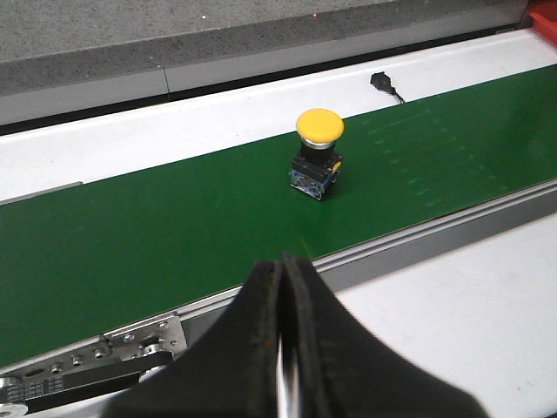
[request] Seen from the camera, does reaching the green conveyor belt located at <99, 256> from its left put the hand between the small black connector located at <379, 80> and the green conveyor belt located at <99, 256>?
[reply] no
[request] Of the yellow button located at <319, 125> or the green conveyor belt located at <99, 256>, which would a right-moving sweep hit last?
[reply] the yellow button
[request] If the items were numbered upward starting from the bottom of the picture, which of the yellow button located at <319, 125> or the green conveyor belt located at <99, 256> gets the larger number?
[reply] the yellow button
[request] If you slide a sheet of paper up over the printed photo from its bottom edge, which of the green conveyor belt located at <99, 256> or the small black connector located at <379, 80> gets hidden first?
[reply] the green conveyor belt
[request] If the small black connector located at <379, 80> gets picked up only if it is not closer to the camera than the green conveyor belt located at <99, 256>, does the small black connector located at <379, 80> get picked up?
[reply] yes
